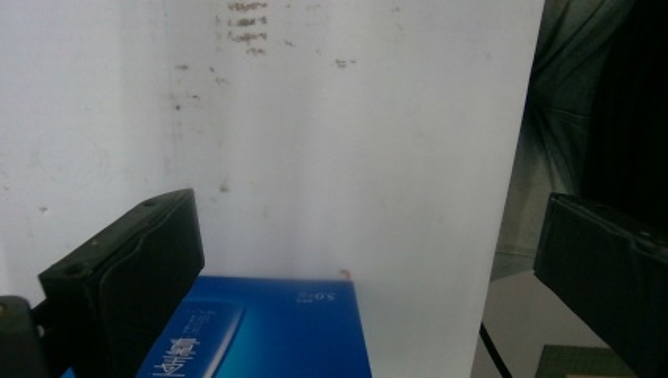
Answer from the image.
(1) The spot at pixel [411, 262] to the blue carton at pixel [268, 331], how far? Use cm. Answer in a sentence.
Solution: The vector from the spot at pixel [411, 262] to the blue carton at pixel [268, 331] has a length of 15.0cm.
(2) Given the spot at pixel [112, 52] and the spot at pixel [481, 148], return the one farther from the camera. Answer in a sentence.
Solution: When the spot at pixel [112, 52] and the spot at pixel [481, 148] are compared by camera distance, the farther is the spot at pixel [481, 148].
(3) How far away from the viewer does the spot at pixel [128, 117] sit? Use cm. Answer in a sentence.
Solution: Seen from the camera, the spot at pixel [128, 117] lies at a depth of 27.5cm.
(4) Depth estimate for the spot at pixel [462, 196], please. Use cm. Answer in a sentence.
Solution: In camera coordinates, the spot at pixel [462, 196] has a depth of 31.3cm.
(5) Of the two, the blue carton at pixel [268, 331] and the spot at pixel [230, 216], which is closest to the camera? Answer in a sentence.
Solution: For the blue carton at pixel [268, 331] versus the spot at pixel [230, 216], closer to the camera is the blue carton at pixel [268, 331].
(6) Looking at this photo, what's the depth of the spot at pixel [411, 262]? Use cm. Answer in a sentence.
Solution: Along the camera's viewing axis, the spot at pixel [411, 262] is 32.7cm out.
